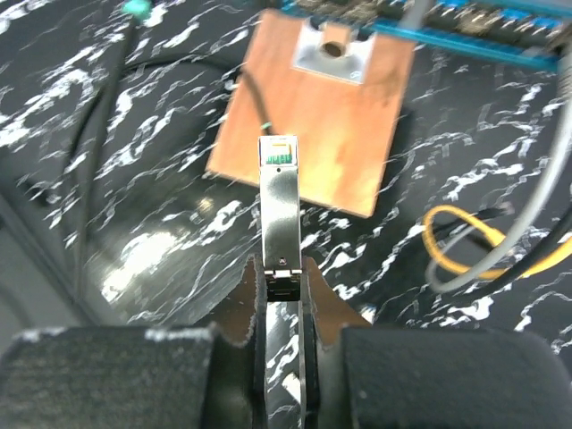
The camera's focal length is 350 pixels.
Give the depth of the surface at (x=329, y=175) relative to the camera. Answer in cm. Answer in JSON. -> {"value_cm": 45.9}
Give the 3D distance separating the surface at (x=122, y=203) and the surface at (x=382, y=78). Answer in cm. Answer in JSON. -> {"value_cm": 39.1}
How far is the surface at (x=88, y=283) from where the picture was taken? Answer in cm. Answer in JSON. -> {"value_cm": 44.6}
